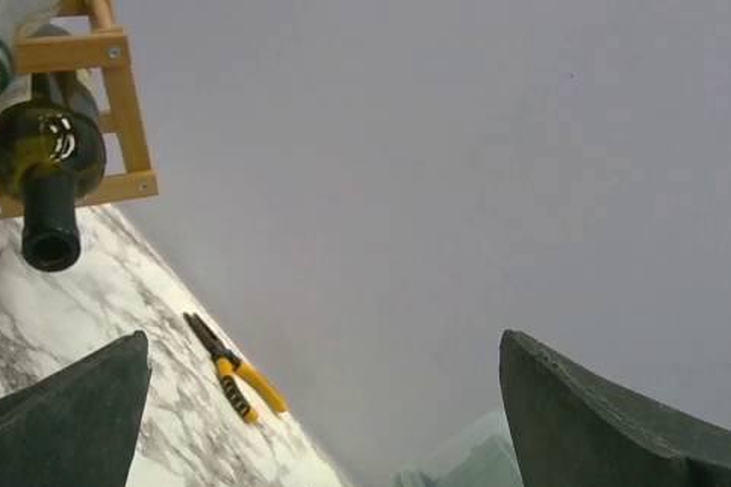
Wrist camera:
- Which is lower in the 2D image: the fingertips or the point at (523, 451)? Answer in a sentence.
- The point at (523, 451) is lower in the 2D image.
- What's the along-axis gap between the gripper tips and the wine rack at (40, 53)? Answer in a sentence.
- To be level with the wine rack at (40, 53), the gripper must still advance 26.7 cm.
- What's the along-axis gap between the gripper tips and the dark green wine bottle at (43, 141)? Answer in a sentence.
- To be level with the dark green wine bottle at (43, 141), the gripper must still advance 21.8 cm.
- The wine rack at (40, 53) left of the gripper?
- yes
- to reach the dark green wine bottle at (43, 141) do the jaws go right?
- no
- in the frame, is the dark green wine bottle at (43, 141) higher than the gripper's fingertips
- Yes.
